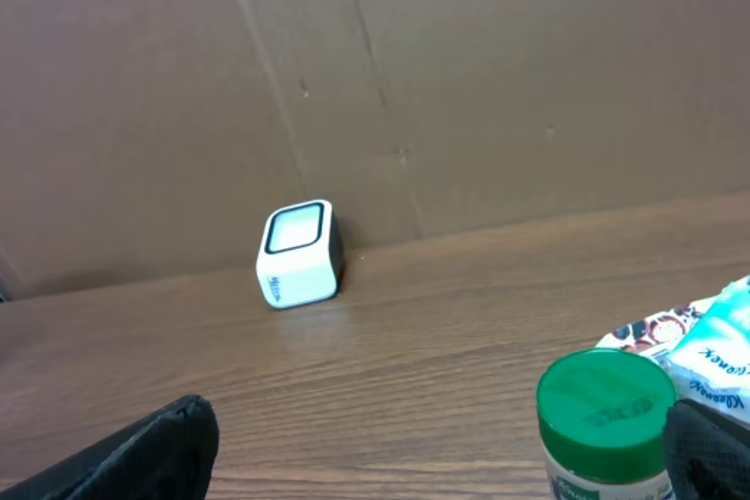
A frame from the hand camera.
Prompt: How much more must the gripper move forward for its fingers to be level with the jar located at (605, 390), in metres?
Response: 0.103 m from the fingertips.

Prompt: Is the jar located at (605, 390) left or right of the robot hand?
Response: Right for the jar located at (605, 390).

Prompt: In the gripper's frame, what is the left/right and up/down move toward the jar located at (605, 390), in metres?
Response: Shift 0.077 m to the right and 0.082 m down.

